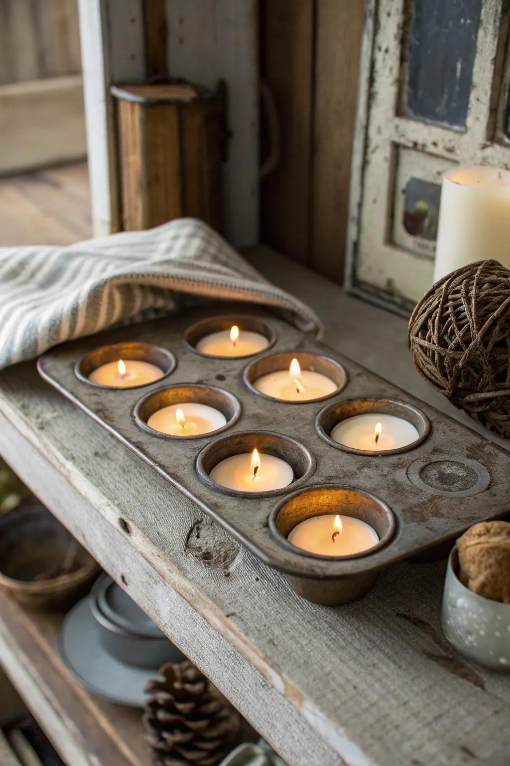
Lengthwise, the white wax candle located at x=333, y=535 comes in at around 0.045 metres.
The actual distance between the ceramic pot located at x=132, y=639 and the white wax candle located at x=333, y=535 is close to 0.323 metres.
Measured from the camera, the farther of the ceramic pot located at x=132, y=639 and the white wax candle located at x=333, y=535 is the ceramic pot.
